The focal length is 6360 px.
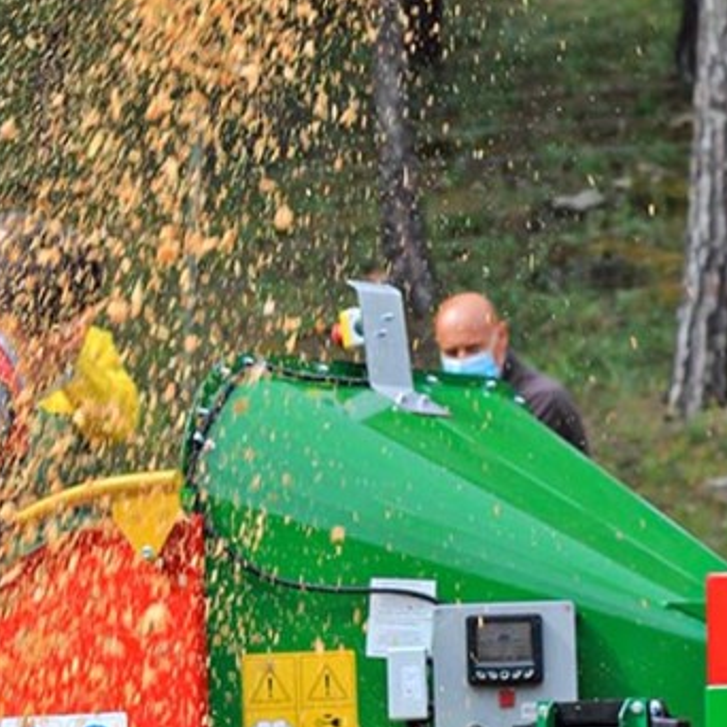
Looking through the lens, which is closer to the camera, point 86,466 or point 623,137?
point 86,466

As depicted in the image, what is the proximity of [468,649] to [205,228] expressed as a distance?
311 cm

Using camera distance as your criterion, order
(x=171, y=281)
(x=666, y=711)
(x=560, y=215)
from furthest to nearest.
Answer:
(x=560, y=215), (x=171, y=281), (x=666, y=711)

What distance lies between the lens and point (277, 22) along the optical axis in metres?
16.1

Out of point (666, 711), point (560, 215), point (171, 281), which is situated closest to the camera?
point (666, 711)

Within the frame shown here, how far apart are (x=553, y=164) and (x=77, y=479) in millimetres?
36218

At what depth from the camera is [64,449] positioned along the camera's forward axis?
1378 cm

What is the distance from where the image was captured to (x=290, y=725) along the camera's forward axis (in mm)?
12911

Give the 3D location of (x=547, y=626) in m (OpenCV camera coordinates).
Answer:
(0.36, 0.52, 12.62)

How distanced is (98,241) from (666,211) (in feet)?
118

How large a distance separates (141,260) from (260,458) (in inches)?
239

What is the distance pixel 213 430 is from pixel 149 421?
1.94 meters

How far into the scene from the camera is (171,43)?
680 inches

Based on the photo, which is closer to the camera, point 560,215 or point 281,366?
point 281,366

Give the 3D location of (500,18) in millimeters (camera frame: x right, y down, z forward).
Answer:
(1117, -2815, 51899)

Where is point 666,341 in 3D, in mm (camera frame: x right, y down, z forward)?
(2123, -156, 44660)

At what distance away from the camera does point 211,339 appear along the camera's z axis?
2089 centimetres

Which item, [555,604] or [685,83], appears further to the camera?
[685,83]

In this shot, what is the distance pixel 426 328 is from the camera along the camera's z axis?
36834 mm

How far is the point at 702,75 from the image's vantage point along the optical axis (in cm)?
3885

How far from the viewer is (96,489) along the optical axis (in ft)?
43.3

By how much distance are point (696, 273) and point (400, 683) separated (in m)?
27.3

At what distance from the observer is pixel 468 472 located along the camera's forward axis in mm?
13188
